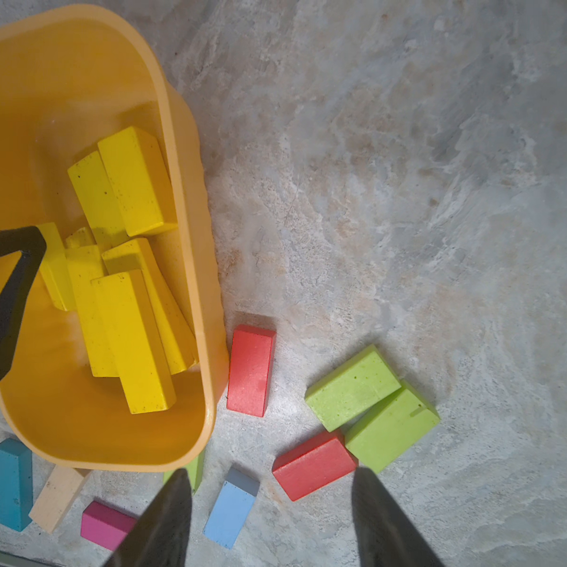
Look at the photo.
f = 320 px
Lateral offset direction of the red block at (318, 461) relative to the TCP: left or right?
right
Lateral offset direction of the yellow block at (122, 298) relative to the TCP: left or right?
left
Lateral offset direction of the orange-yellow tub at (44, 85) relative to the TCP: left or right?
left
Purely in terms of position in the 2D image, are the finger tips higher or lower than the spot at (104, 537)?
higher
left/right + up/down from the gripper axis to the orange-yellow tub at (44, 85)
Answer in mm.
152 to the left, then 110 up
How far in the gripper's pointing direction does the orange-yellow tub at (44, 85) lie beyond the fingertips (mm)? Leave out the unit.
178
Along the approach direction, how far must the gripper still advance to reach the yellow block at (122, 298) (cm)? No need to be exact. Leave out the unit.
12
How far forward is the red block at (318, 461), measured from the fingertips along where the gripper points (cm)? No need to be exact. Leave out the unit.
10
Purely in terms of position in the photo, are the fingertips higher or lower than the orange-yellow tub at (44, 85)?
lower
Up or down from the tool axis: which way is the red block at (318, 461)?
down
